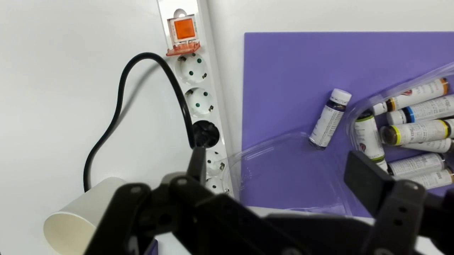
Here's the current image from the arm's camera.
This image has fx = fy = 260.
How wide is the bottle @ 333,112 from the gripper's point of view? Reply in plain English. 2.3cm or so.
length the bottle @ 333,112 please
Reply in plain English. 7.7cm.
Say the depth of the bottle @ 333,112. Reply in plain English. Around 31.5cm.
